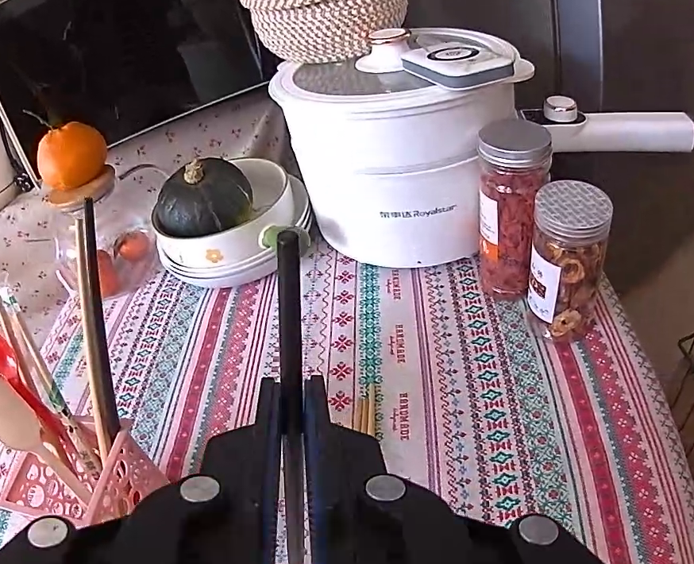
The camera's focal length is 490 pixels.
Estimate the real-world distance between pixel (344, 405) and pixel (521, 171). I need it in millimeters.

~219 millimeters

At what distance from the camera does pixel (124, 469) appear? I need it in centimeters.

~25.6 centimeters

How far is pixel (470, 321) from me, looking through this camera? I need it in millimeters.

~410 millimeters

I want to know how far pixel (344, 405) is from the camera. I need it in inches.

~14.5 inches

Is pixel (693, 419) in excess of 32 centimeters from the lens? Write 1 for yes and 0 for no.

1

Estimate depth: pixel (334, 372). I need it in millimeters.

~393 millimeters

